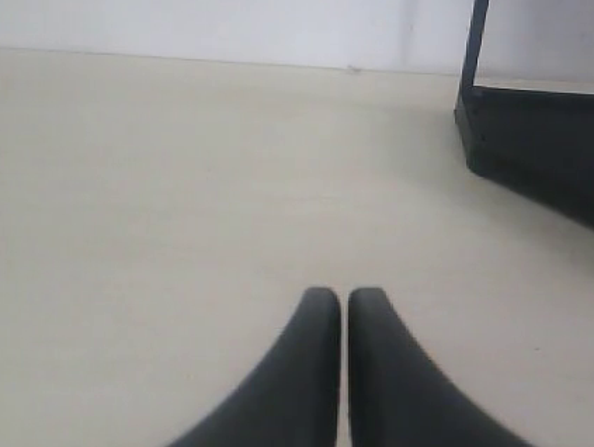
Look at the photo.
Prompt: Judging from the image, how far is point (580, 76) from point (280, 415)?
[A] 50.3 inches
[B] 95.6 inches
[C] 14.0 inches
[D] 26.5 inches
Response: [D]

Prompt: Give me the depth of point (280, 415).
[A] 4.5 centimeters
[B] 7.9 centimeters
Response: [B]

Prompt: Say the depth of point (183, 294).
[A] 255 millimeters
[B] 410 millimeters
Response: [B]

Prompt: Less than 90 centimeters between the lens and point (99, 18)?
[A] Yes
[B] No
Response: [A]

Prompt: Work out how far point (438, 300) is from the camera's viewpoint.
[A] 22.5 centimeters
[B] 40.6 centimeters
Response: [B]

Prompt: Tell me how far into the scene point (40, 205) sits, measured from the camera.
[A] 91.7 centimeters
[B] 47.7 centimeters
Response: [B]

